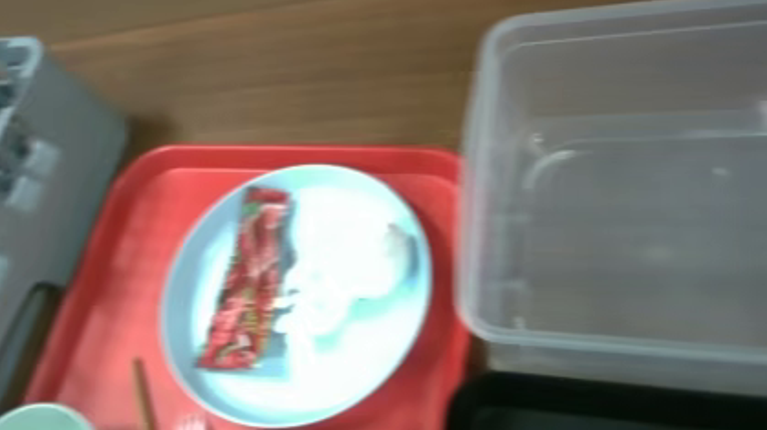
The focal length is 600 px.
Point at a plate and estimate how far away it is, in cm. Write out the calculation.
Pixel: (268, 396)
Edge pixels: (193, 398), (396, 195)
Size in pixels = √((396 - 193)² + (398 - 195)²) = 287 px
Physical size ≈ 18.4 cm
Depth = focal length · physical size / size in pixels = 600 · 18.4 / 287 = 38.5 cm
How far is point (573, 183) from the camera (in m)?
0.378
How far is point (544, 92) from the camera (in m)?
0.354
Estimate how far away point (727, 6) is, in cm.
28.4
